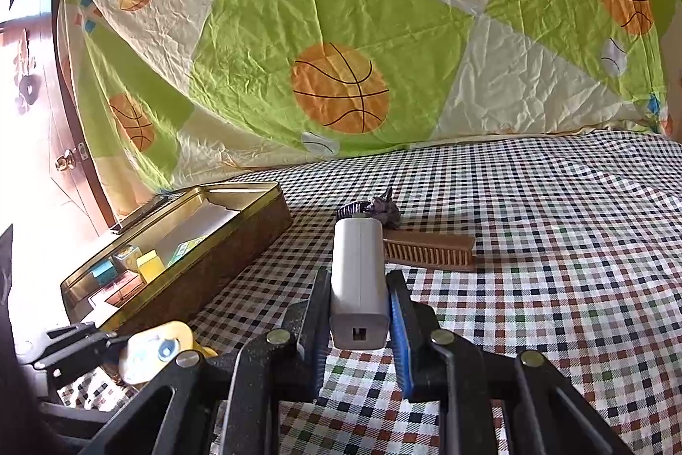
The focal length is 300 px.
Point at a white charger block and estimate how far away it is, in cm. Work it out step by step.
Pixel: (359, 293)
Edges: (331, 283), (385, 283)
Size in the image = 385 - 331 = 54 px
Physical size ≈ 2.0 cm
Distance = focal length * physical size / size in the image = 300 * 2.0 / 54 = 11.1 cm
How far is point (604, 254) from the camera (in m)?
0.180
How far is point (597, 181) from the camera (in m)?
0.275
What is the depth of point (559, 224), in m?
0.230
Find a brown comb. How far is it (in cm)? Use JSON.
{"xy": [446, 252], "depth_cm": 21.7}
